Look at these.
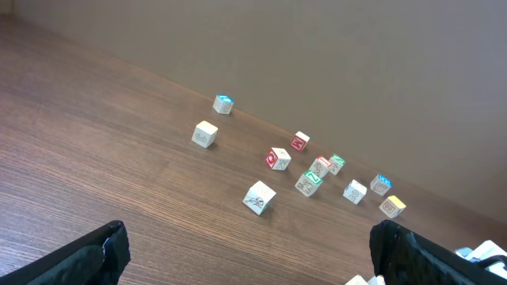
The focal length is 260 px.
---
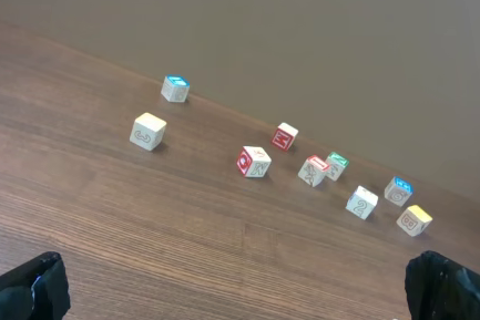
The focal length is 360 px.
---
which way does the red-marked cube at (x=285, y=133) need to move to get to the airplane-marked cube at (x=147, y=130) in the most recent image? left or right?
left

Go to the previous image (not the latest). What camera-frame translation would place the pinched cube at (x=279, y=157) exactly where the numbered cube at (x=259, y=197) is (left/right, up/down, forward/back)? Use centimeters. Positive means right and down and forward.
-4, 5, -11

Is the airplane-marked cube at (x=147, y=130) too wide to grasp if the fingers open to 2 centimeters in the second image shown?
Yes.

